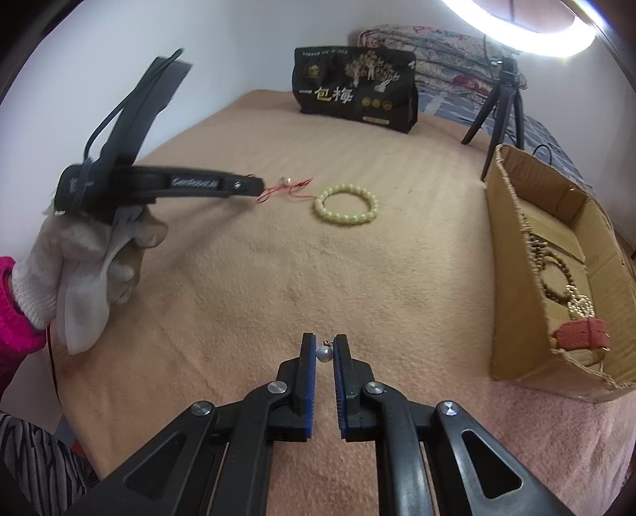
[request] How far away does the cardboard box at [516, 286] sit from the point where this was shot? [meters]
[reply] 0.118
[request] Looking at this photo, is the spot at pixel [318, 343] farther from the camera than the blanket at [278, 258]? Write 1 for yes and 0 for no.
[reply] 0
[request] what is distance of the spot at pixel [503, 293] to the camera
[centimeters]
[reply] 14.0
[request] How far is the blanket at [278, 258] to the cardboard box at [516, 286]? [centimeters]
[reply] 17.4
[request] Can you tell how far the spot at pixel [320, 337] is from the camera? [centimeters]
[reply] 15.1
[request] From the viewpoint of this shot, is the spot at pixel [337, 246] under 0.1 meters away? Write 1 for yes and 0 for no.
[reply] 0
